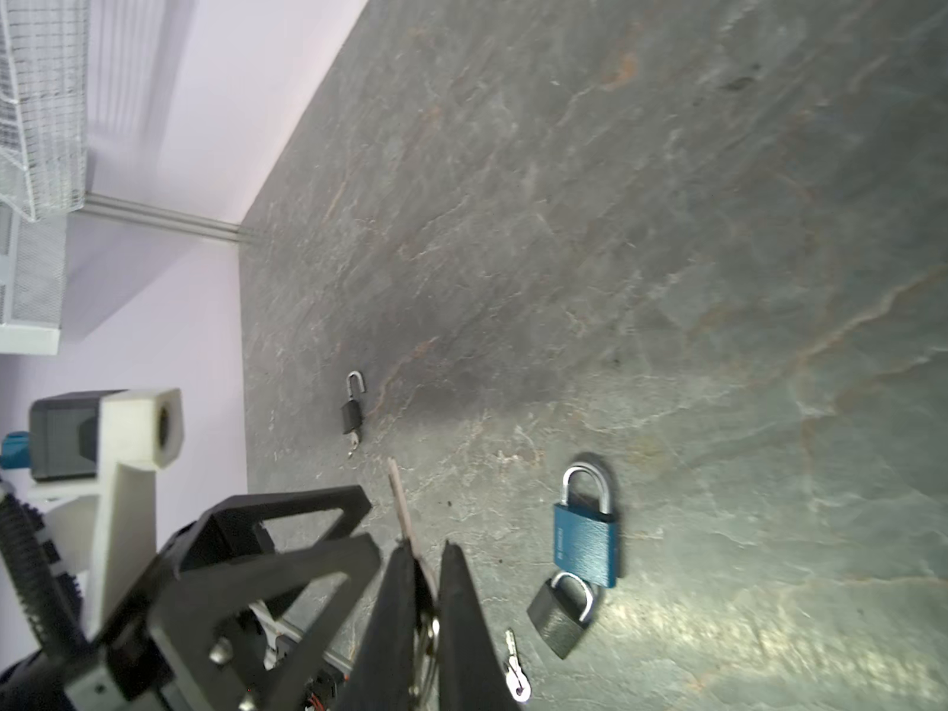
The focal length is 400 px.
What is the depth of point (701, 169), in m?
0.208
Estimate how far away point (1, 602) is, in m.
0.589
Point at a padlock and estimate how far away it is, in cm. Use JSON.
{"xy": [584, 527], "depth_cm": 23.8}
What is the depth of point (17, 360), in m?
0.666
